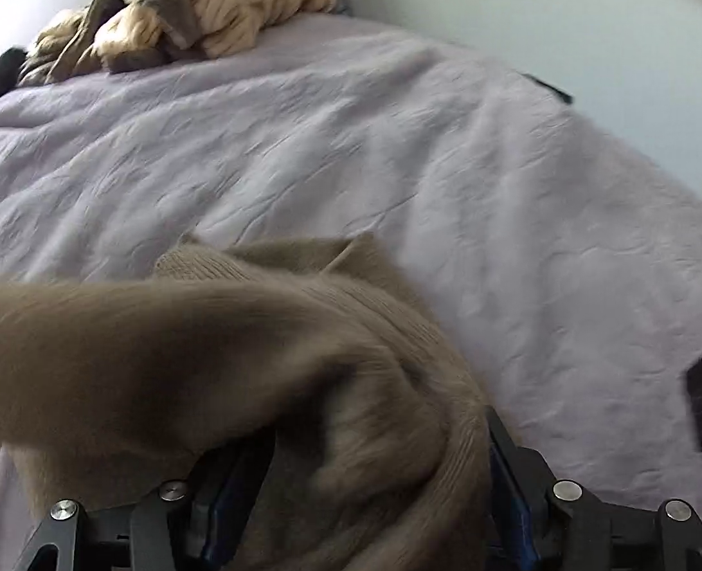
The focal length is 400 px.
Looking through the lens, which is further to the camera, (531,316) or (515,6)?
(515,6)

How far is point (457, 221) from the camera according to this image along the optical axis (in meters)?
0.257

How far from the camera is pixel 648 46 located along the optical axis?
666mm

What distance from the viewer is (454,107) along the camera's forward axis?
1.083 feet

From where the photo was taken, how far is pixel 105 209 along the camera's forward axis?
0.852 feet

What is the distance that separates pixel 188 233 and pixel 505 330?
21.1 cm

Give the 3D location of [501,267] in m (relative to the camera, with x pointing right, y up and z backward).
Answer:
(0.092, 0.012, -0.232)

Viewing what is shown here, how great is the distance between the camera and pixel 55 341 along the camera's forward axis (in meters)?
0.076

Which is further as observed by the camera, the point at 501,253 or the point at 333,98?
the point at 333,98

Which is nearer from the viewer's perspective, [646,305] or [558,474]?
[558,474]

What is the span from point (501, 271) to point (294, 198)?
0.146 metres

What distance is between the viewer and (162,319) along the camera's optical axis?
84 mm

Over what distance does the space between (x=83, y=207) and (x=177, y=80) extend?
20.0cm

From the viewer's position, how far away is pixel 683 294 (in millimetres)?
207

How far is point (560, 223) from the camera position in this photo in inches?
9.69

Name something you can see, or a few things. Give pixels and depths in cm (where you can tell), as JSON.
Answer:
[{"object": "cream striped blanket", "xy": [220, 6], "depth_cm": 41.1}, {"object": "brown knit garment", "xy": [342, 450]}, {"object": "lilac bedspread", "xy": [432, 180], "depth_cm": 28.4}]

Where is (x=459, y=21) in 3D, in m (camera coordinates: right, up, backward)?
(0.351, 0.899, -1.093)

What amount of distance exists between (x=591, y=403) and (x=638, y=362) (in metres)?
0.044
